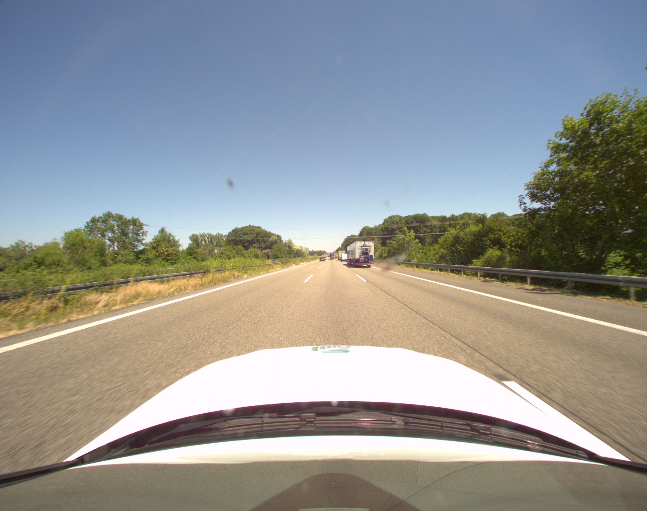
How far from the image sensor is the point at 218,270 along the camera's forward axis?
56.6ft

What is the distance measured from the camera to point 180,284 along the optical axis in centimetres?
1164

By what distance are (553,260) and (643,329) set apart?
9.77 meters

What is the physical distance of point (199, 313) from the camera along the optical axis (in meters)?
6.72

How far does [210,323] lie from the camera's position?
222 inches

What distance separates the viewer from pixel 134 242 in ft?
131

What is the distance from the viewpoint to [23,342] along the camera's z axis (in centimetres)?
446

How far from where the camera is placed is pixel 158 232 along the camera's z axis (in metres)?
47.7

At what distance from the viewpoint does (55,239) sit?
2788 centimetres

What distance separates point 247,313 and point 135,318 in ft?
9.03

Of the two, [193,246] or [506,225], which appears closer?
[506,225]

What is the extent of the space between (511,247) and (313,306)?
1893 centimetres

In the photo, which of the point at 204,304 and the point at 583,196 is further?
the point at 583,196

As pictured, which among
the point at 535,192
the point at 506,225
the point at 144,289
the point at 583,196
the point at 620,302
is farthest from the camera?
the point at 506,225

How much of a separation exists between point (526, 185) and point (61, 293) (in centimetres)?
2265

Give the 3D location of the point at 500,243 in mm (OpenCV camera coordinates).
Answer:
(13187, -819, 18489)

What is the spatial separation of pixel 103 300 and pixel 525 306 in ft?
42.8

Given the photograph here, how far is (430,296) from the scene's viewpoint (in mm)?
8992

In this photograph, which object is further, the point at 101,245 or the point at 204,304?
the point at 101,245

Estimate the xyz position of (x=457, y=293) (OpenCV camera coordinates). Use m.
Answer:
(5.13, 1.54, 9.55)

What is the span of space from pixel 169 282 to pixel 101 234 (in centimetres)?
3704

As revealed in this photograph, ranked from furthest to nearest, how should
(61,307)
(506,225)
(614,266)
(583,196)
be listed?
(506,225) > (614,266) > (583,196) > (61,307)

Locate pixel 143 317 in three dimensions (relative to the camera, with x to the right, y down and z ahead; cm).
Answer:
(-488, 165, 639)
